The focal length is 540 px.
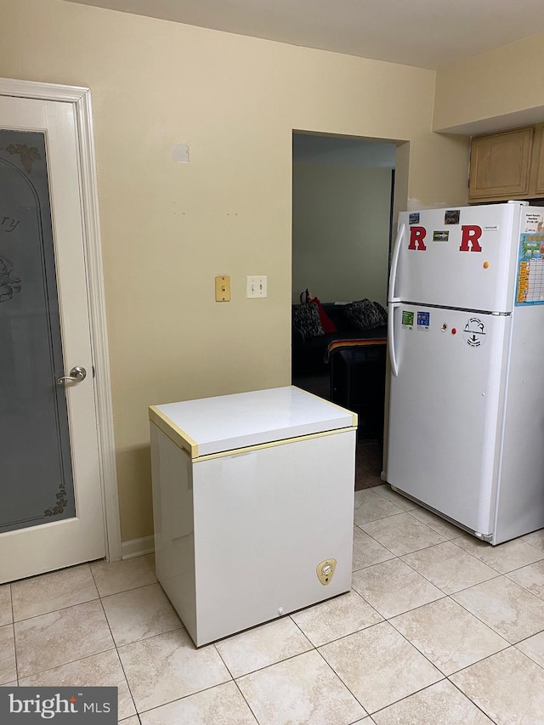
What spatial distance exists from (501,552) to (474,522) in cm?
19

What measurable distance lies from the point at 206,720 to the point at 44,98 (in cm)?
231

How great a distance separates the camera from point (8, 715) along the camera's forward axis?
5.57 ft

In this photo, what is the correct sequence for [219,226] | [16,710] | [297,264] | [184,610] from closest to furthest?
1. [16,710]
2. [184,610]
3. [219,226]
4. [297,264]

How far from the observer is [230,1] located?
2.13 meters

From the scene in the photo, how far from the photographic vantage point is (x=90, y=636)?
82.0 inches

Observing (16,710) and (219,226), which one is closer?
(16,710)

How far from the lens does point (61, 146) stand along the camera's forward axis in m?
2.21

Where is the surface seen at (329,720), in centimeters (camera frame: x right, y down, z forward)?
(18, 113, 171)

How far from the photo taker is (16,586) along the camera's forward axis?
2.41 meters

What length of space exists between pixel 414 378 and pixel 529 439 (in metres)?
0.64

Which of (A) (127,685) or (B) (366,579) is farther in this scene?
(B) (366,579)

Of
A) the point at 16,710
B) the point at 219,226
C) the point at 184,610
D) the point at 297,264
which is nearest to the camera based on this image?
the point at 16,710

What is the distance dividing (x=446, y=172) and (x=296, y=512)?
2.21 meters

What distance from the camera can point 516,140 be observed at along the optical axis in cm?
294

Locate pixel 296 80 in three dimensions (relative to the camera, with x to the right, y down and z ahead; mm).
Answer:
(117, -1367, 2635)

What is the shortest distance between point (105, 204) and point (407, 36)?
5.16ft

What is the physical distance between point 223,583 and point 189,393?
3.17 ft

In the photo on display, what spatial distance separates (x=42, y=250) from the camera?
7.44 ft

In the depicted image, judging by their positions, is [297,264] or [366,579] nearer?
[366,579]

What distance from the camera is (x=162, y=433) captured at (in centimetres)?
215

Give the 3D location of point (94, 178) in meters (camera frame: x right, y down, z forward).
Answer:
(-0.74, -0.77, 2.27)

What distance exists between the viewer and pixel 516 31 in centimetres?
244
